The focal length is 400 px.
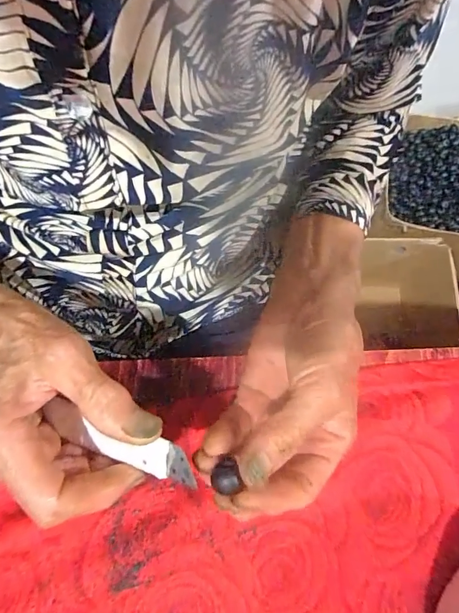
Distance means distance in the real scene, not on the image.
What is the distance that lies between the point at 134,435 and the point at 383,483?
169 mm

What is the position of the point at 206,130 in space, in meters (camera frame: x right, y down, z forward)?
(-0.013, -0.097, 0.221)

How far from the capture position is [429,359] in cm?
29.2

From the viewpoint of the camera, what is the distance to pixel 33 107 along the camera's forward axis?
0.611 feet

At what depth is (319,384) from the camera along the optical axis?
0.198 metres

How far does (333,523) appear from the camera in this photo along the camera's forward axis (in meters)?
0.251

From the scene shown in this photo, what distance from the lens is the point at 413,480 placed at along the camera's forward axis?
25.7 cm

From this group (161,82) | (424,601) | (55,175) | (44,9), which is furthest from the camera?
(424,601)

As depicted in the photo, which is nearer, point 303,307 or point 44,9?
point 44,9

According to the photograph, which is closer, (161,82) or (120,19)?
(120,19)

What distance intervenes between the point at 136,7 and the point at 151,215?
4.98 inches

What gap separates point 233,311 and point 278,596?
0.685 feet

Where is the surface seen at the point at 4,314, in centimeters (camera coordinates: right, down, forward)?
(-11.3, 0.4, 20.2)

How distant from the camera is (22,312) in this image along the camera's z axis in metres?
0.204

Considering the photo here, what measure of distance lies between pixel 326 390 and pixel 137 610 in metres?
0.171

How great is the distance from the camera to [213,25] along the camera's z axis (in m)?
0.173

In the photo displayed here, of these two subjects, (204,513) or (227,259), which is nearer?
(204,513)

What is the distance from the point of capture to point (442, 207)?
0.687 m

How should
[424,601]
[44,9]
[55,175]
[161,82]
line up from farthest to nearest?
[424,601]
[55,175]
[161,82]
[44,9]

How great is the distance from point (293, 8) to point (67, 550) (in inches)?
12.20

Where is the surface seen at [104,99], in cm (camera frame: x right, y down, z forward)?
(-6.0, -9.9, 19.1)

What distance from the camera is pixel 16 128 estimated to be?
192 mm
